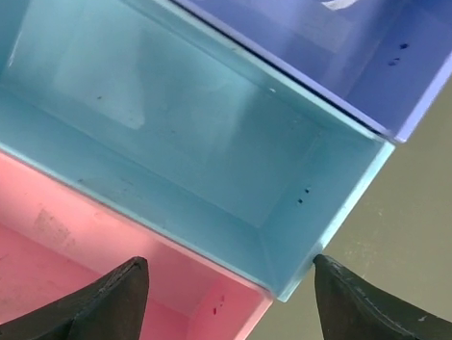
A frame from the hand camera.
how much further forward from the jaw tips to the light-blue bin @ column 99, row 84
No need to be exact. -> About 10 cm, forward only.
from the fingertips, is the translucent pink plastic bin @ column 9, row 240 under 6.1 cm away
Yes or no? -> No.
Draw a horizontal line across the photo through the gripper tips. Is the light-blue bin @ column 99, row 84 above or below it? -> In the photo, the light-blue bin @ column 99, row 84 is above the gripper tips.
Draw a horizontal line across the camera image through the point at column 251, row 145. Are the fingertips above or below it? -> In the camera image, the fingertips are below the point at column 251, row 145.
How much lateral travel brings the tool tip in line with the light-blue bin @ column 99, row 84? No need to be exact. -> It's 7 cm left.
